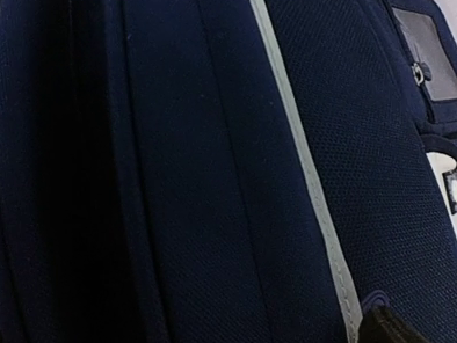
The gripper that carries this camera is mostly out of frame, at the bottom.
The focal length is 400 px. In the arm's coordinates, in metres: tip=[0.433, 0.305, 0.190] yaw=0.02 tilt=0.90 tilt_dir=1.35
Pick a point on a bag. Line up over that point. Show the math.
Bag: at (154, 141)
Where the gripper would land: (220, 331)
Gap right in the image ≈ -0.021 m
Gap up in the image ≈ 0.043 m
Image right, in the arm's axes = (cos(yaw), sin(yaw)) = (cos(0.02), sin(0.02)) = (1.000, 0.020)
Image up, in the arm's axes = (-sin(yaw), cos(yaw)) = (-0.020, 1.000)
Move = gap right × image right + gap up × image up = -0.021 × (1.000, 0.020) + 0.043 × (-0.020, 1.000) = (-0.022, 0.043) m
New position = tip + move = (0.433, 0.305) + (-0.022, 0.043) = (0.411, 0.348) m
Distance to move = √((-0.022)² + 0.043²) = 0.048 m
Already lined up (within 0.02 m)? 0.048 ≥ 0.02, so no
